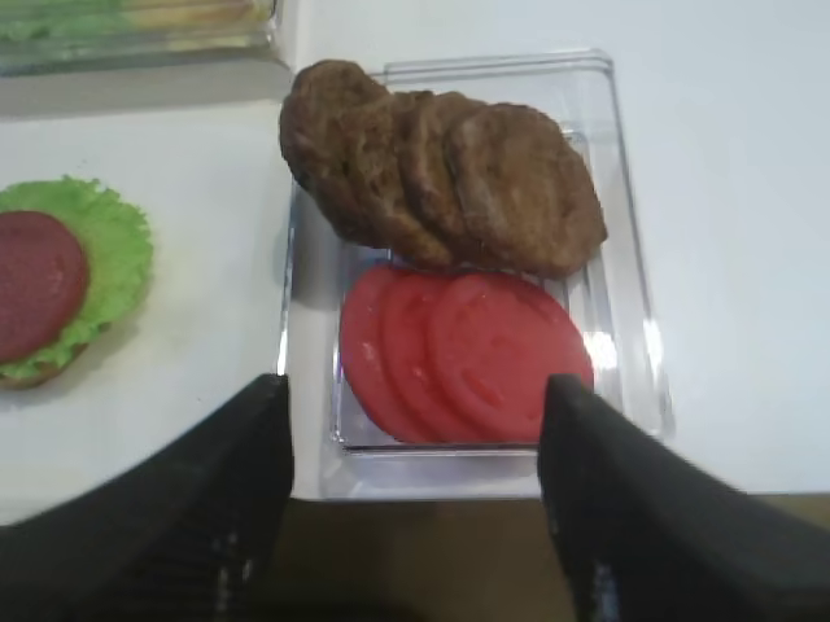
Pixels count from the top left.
The along-axis distance from the fingertips to the patties @ (441, 175) works out to 177 mm.
The along-axis distance from the fingertips to the meat patty @ (525, 188) works out to 183 mm.
The left/right displacement of the meat patty @ (525, 188) relative to the tool tip is 51 mm right.
